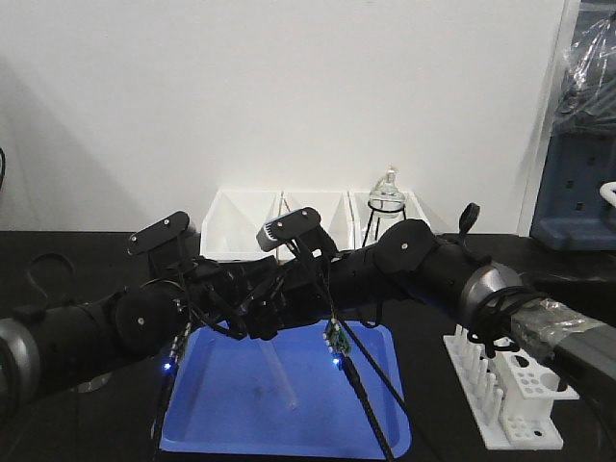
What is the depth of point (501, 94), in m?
1.049
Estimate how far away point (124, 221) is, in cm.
118.5
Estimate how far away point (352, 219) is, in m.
0.991
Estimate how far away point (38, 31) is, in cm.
99.5
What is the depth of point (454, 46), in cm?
100.9
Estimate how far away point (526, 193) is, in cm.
113.7
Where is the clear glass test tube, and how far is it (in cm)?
(96, 310), 34.7 cm
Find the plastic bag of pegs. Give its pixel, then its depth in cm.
(589, 74), 94.2 cm
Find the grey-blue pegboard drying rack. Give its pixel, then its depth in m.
(572, 215), 1.130 m
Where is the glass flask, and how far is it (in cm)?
(388, 197), 101.4 cm
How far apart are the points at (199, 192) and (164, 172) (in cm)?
9.4
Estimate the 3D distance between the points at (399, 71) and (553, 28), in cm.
32.0
